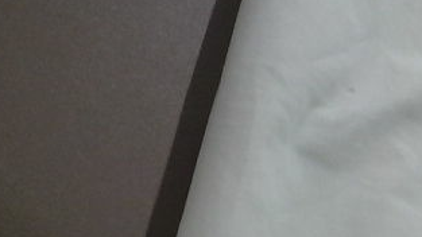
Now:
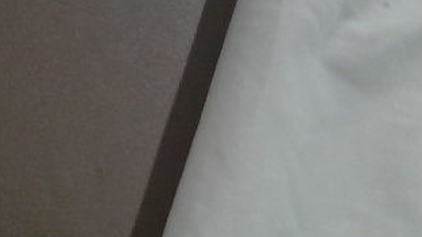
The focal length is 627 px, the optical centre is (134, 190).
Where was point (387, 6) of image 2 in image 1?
[353, 92]
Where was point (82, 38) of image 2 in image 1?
[76, 147]
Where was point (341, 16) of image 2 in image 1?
[311, 107]
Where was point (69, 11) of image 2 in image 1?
[63, 123]
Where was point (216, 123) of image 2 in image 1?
[199, 214]
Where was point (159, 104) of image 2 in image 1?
[147, 201]
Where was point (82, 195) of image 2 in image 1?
out of view
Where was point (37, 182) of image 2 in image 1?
out of view
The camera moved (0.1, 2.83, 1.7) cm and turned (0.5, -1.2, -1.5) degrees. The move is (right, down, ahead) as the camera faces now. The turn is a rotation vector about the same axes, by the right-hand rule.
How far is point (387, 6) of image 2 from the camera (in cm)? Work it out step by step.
In image 1: (353, 92)
Lens distortion: small
With the camera's turn undone = (353, 92) rotated by (-0.5, 1.2, 1.5) degrees = (370, 103)
Shift in y = 103 − 6 = 97 px
Pixels from centre = 103 − 190 = -87 px
Depth = (focal length × move down − pixels from centre × move ahead) / shift = (627 × 2.83 − (-87) × 1.7) / 97 = (1774.41 − (-147.9)) / 97 = 1922.31 / 97 = 19.8 cm
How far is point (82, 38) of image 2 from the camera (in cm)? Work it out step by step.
In image 1: (76, 147)
Lens distortion: small
With the camera's turn undone = (76, 147) rotated by (-0.5, 1.2, 1.5) degrees = (90, 151)
Shift in y = 151 − 38 = 113 px
Pixels from centre = 151 − 190 = -39 px
Depth = (focal length × move down − pixels from centre × move ahead) / shift = (627 × 2.83 − (-39) × 1.7) / 113 = (1774.41 − (-66.3)) / 113 = 1840.71 / 113 = 16.3 cm
